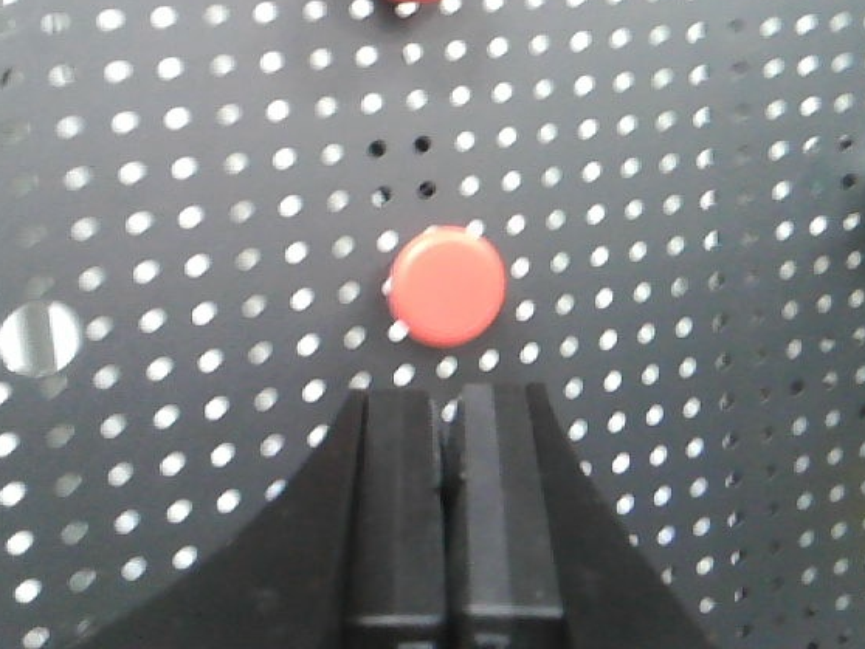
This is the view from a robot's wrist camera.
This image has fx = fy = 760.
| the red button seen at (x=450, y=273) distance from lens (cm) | 25.3 |
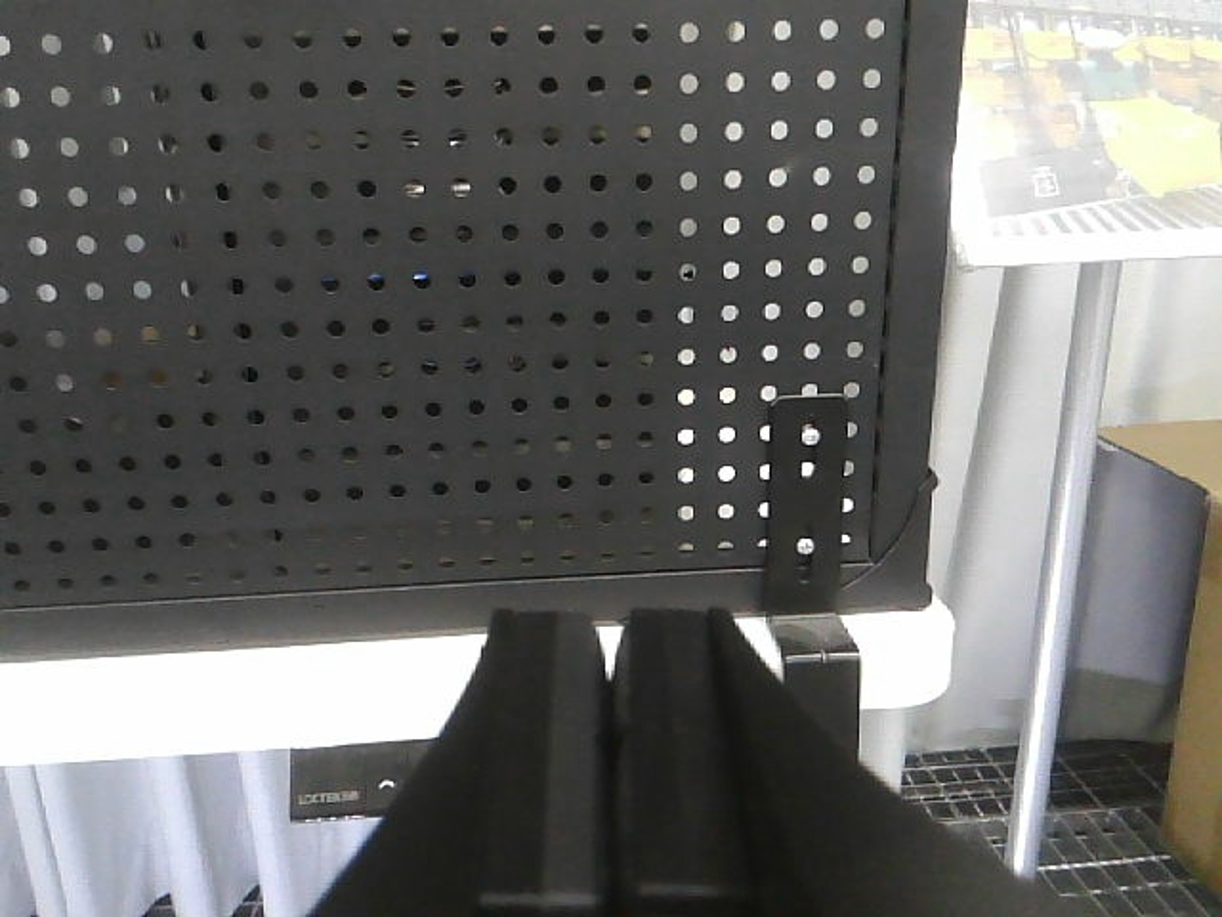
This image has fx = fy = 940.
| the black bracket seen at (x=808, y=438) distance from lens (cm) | 36.3 |
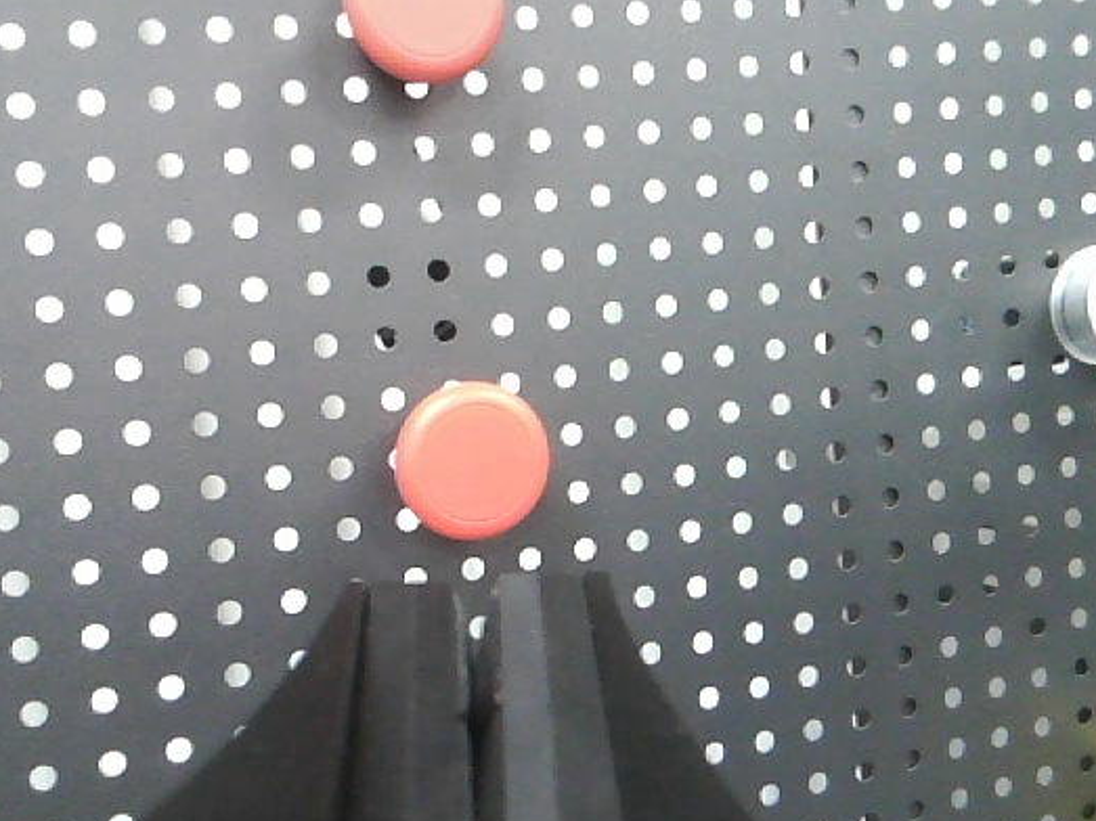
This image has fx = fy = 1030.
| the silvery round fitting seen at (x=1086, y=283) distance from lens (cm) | 30.1 |
